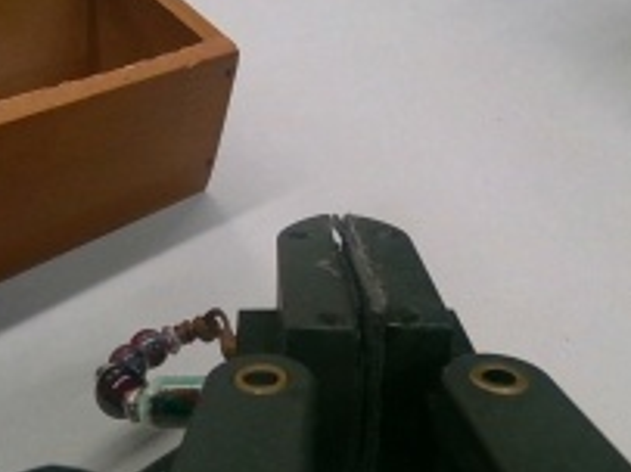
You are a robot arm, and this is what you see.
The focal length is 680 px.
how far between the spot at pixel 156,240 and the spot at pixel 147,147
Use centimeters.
2.9 centimeters

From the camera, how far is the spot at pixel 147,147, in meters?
It's 0.172 meters away.

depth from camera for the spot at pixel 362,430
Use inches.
Roughly 3.4 inches from the viewpoint.

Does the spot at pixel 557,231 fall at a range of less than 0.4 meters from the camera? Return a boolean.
True

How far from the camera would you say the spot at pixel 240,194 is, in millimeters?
210 millimeters from the camera.

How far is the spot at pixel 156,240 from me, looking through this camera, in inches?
Depth: 7.4 inches.

